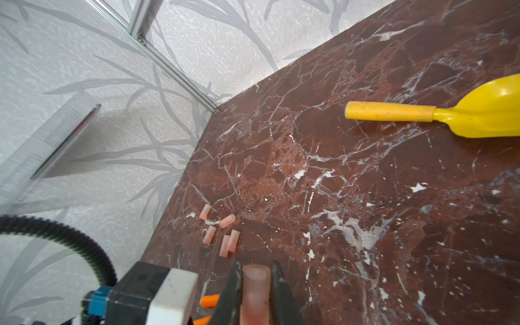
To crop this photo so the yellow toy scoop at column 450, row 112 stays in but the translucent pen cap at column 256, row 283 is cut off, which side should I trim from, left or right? Left
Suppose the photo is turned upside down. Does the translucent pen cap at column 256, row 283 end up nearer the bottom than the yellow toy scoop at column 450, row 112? No
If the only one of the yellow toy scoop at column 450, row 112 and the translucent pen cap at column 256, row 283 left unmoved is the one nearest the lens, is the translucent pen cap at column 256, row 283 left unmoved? Yes
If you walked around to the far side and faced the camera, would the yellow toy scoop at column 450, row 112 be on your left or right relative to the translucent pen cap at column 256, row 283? Left
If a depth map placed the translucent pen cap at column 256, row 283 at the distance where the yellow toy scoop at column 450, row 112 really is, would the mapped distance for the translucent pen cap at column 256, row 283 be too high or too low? Too high
